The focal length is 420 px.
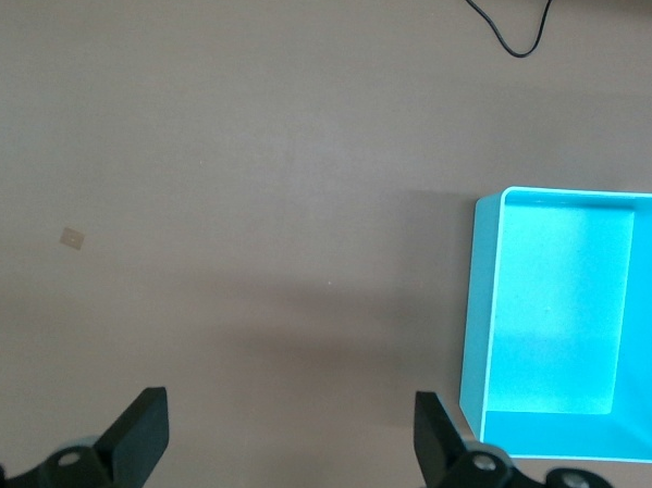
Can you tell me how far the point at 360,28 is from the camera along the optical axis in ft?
1.811

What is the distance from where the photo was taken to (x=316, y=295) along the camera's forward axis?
57.6cm

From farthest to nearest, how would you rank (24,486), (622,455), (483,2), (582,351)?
(582,351) > (483,2) > (622,455) > (24,486)

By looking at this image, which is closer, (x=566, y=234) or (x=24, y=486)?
(x=24, y=486)

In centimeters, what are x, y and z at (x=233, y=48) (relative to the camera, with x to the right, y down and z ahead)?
(-12.1, -25.7, 55.0)

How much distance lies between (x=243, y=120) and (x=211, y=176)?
0.086 meters

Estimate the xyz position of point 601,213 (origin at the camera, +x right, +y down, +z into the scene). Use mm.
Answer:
(377, -42, 575)

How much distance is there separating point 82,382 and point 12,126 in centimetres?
35.8

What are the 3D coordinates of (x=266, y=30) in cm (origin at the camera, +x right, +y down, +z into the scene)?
(-7.8, -27.9, 55.0)

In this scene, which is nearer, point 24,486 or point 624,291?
point 24,486

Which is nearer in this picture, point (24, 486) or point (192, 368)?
point (24, 486)

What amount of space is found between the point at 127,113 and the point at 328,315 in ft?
1.247

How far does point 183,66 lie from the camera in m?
0.551

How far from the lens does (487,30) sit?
1.824 ft

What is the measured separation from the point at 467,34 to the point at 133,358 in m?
0.630

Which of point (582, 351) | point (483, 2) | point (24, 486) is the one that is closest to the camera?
point (24, 486)

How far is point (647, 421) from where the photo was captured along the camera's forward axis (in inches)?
21.29

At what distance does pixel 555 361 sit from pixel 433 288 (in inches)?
8.06

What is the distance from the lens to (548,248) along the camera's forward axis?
1.894 ft

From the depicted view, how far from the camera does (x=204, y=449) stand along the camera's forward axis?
23.20 inches

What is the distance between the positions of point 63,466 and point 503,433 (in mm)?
564

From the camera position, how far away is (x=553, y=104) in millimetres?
564

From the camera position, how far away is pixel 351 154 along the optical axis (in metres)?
0.563
